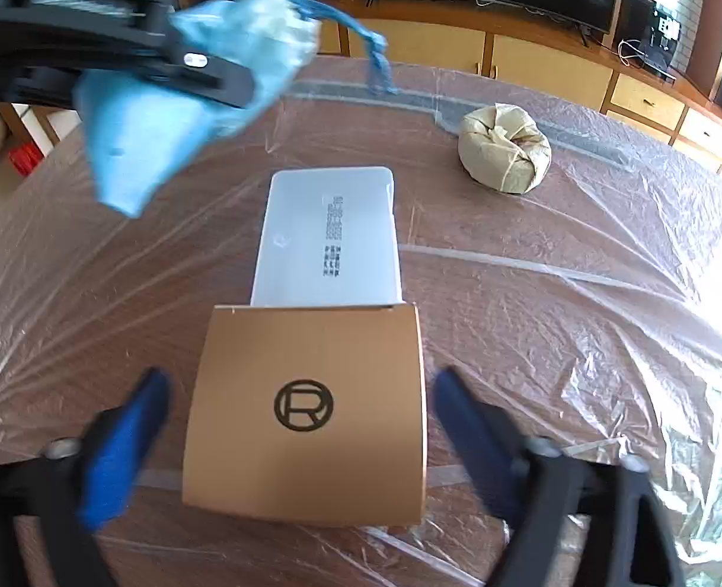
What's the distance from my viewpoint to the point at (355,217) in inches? about 5.5 inches
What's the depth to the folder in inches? no folder in view
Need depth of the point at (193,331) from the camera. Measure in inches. about 5.5 inches
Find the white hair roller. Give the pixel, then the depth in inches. can't see any white hair roller
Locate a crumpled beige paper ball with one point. (505,149)
